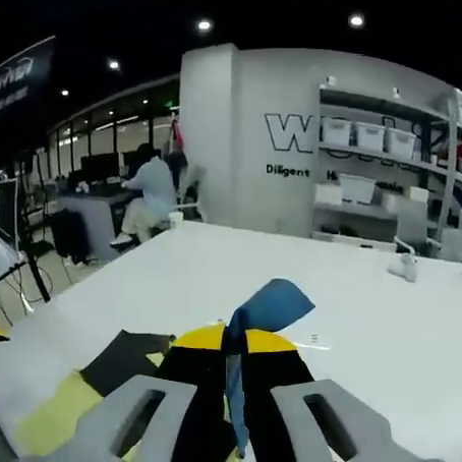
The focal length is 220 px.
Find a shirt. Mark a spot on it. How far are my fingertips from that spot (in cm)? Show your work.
Where the fingertips would meet: pixel (247, 316), depth ≈ 12.8 cm
Shirt: pixel (153, 179), depth ≈ 200.0 cm
Forward = object depth − fingertip depth = 200.0 − 12.8 = 187.2 cm
Right of the fingertips ≈ -76.8 cm
Down from the fingertips ≈ -53.5 cm
Total distance = √(forward² + right² + down²) = √(187.2² + (-76.8)² + (-53.5)²) = 209.3 cm
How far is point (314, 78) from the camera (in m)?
1.93
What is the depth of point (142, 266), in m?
0.70
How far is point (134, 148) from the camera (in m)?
3.61
